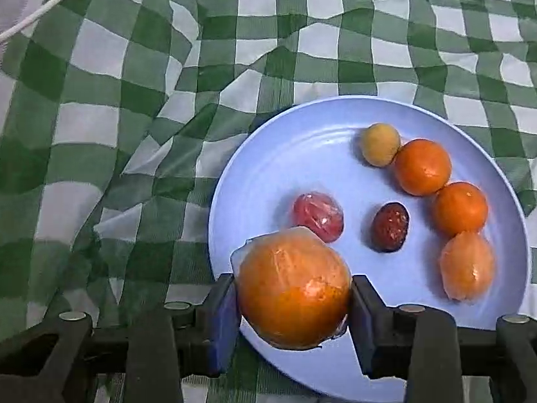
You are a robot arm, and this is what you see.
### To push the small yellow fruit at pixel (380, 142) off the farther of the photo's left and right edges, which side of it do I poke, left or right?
right

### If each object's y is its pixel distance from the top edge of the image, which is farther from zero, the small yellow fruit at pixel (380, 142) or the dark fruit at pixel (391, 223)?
the dark fruit

